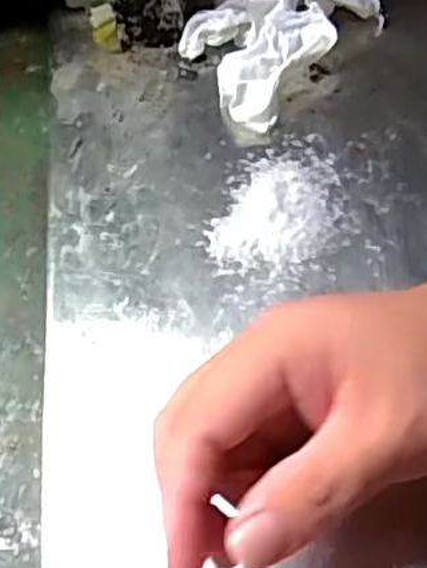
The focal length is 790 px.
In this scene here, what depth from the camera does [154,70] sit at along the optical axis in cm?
44.7

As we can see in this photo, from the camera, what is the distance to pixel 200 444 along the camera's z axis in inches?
9.04

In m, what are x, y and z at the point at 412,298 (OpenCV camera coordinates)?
(0.064, 0.004, 0.248)

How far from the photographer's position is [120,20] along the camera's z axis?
1.445ft

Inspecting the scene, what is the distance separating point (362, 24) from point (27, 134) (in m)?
0.206

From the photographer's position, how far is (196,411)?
23.3cm

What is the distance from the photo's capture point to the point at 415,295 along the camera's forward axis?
0.249 m

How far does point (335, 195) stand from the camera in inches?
15.39

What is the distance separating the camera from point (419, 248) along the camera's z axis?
0.372 meters

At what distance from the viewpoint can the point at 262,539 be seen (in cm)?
21.8

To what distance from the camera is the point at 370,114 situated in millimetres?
411

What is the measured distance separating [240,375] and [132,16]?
27.6cm

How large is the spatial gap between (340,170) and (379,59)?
3.11 inches

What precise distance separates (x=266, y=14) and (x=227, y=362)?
265 mm

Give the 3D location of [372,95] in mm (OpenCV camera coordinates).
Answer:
(87, -102, 416)

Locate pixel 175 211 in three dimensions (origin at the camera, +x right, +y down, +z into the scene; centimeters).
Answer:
(-1.9, -3.7, 39.8)
